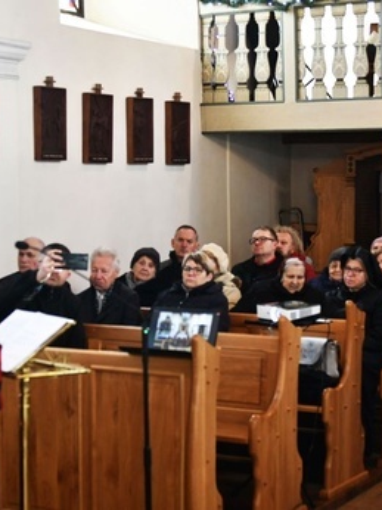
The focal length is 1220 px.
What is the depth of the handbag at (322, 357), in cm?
706.6
